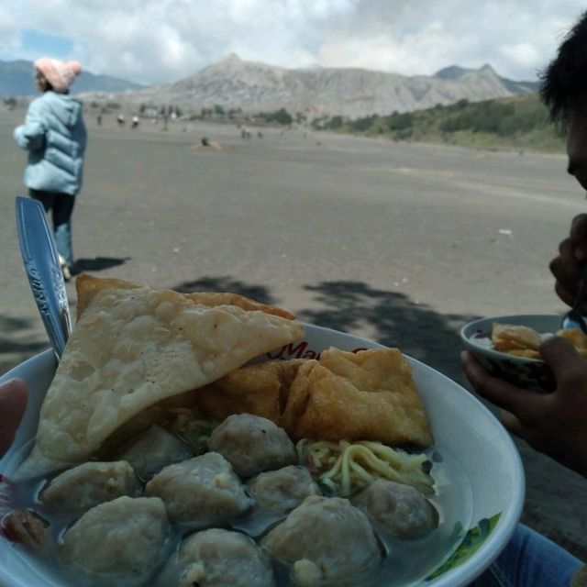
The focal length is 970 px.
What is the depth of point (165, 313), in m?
0.389
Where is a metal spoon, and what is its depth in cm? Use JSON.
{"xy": [44, 271], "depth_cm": 39.9}
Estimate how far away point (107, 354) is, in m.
0.380
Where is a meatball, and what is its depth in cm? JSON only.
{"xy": [326, 538], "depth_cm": 31.5}
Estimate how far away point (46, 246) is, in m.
0.402
